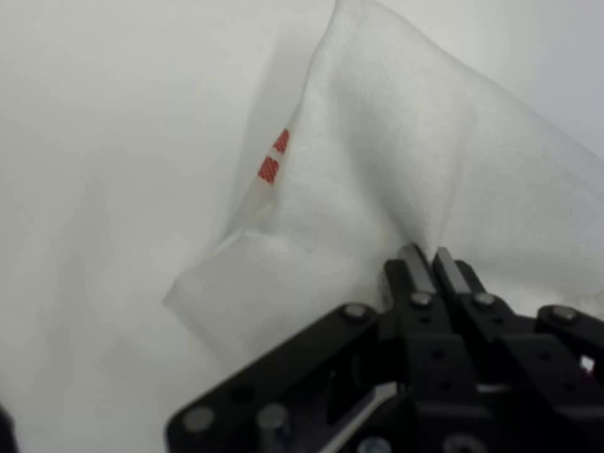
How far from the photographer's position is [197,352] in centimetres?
22.3

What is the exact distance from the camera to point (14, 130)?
0.793ft

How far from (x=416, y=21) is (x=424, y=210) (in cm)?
10.5

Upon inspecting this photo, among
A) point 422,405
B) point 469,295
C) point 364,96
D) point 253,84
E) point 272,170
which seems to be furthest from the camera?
point 253,84

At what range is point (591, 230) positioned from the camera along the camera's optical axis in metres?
0.159

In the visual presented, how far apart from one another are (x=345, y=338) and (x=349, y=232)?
0.224 ft

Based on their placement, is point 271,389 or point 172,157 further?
point 172,157

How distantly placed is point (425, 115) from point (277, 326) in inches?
3.85

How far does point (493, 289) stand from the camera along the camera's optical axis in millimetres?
174

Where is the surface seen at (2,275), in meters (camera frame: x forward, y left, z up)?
(0.240, 0.146, -0.024)

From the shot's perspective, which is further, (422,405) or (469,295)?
(469,295)

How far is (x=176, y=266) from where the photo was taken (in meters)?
0.226

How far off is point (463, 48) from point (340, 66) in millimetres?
80

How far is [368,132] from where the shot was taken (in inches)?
6.38

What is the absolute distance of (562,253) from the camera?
163 millimetres

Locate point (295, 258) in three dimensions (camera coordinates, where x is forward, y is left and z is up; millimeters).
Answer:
(180, 2, -12)

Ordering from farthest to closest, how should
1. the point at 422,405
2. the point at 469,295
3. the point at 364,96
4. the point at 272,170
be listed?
the point at 272,170
the point at 364,96
the point at 469,295
the point at 422,405

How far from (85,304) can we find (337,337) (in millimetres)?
166

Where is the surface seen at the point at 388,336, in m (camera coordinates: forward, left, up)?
(0.120, -0.023, -0.029)

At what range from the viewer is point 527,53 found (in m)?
0.203

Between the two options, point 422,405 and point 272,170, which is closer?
point 422,405

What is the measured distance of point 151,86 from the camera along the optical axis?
232 mm

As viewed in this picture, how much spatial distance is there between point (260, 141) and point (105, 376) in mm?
135
